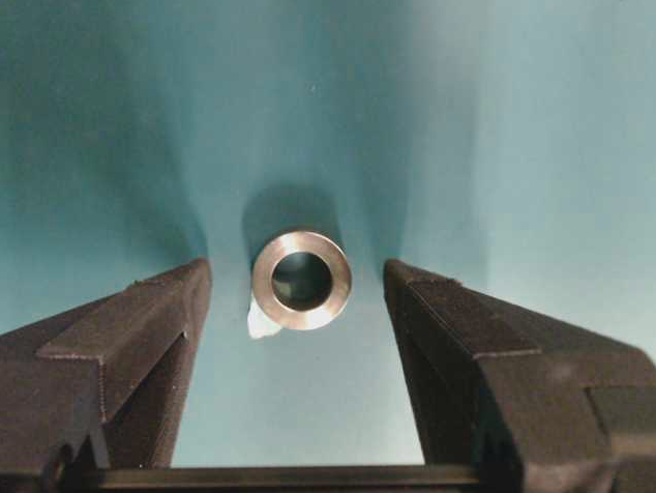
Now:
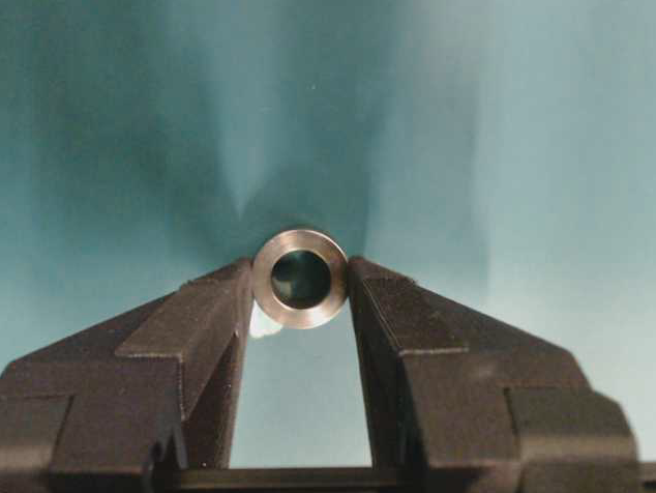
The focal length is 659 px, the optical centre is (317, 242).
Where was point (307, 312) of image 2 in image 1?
[308, 313]
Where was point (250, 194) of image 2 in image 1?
[250, 195]
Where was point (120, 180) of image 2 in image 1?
[118, 182]
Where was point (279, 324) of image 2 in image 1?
[279, 325]
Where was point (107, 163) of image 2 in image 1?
[105, 164]
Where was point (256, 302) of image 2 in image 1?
[250, 303]
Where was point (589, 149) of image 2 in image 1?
[588, 150]
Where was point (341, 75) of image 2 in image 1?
[341, 75]
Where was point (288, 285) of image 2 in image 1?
[287, 286]
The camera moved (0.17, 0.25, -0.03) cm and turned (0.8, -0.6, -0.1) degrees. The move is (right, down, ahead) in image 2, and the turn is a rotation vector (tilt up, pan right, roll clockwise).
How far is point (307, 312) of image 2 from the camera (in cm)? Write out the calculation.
Same point in image 1: (308, 313)
Lens distortion: small
With the camera's turn undone = (308, 313) rotated by (-0.8, 0.6, 0.1) degrees = (315, 322)
Parallax in y = 322 - 312 = 10 px
Pixels from centre = 322 - 242 = 80 px
Depth = (focal length · move down - pixels from centre · move ahead) / parallax = (659 · 0.25 - 80 · (-0.03)) / 10 = (164.75 - (-2.4)) / 10 = 167.15 / 10 = 16.7 cm
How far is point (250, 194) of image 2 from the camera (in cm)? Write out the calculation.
Same point in image 1: (250, 195)
Lens distortion: small
With the camera's turn undone = (250, 195) rotated by (-0.8, 0.6, 0.1) degrees = (257, 204)
Parallax in y = 204 - 194 = 10 px
Pixels from centre = 204 - 242 = -38 px
Depth = (focal length · move down - pixels from centre · move ahead) / parallax = (659 · 0.25 - (-38) · (-0.03)) / 10 = (164.75 - 1.14) / 10 = 163.61 / 10 = 16.4 cm
